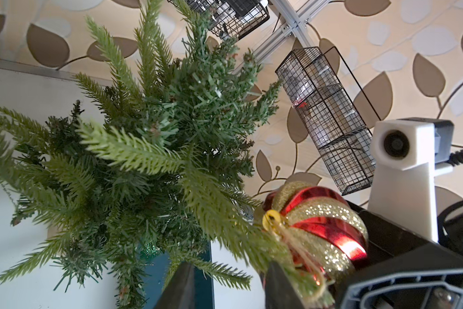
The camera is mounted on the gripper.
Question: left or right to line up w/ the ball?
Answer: Looks like right.

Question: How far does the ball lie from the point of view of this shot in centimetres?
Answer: Roughly 13.6 cm.

